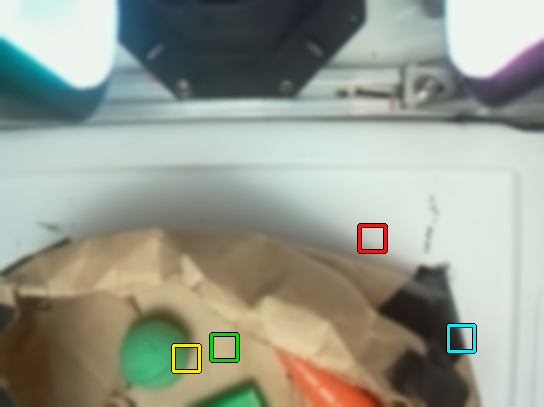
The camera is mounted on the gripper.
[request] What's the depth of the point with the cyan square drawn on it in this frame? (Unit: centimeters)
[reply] 21.5
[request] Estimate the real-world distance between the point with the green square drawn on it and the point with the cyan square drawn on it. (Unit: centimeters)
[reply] 14.6
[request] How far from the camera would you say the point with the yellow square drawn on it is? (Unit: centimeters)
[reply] 26.7
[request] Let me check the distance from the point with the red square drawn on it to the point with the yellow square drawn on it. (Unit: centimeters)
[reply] 13.5
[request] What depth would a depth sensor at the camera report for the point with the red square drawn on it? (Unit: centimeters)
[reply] 28.5
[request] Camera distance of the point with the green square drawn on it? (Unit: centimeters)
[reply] 28.8
